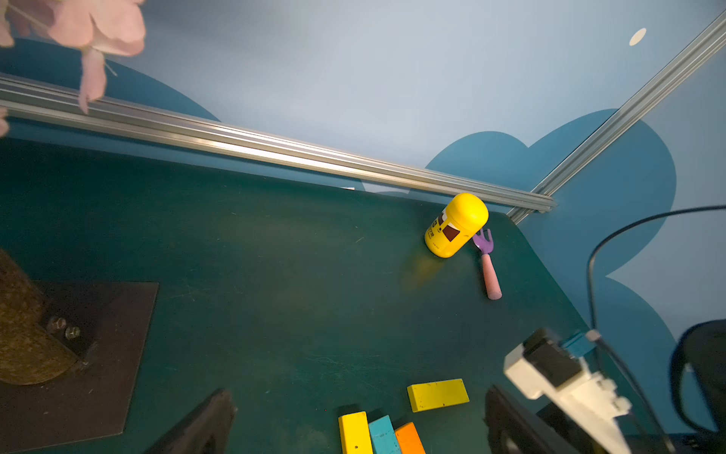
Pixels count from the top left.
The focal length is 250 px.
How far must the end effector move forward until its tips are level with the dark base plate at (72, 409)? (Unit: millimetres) 68 mm
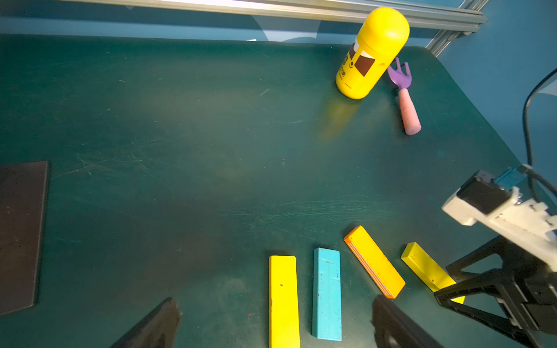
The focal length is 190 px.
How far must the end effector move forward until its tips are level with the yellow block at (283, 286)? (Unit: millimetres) 77 mm
